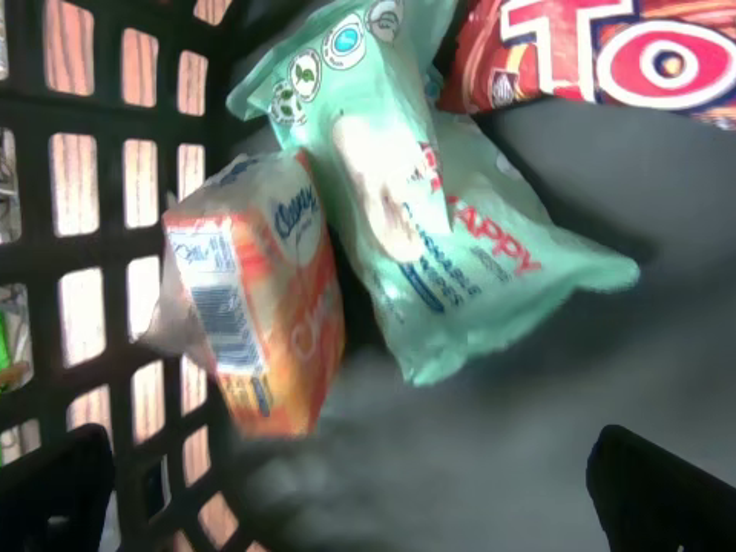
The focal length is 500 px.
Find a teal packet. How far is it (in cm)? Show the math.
Location: (462, 299)
Opposite edges: (396, 355), (535, 196)
Apparent size = sqrt((535 - 396)**2 + (355 - 196)**2) = 211 px
Real size ~ 6.0 cm
Depth = focal length * real size / apparent size = 500 * 6.0 / 211 = 14.2 cm
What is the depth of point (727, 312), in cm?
15.2
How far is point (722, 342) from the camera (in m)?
0.153
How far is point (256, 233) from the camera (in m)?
0.114
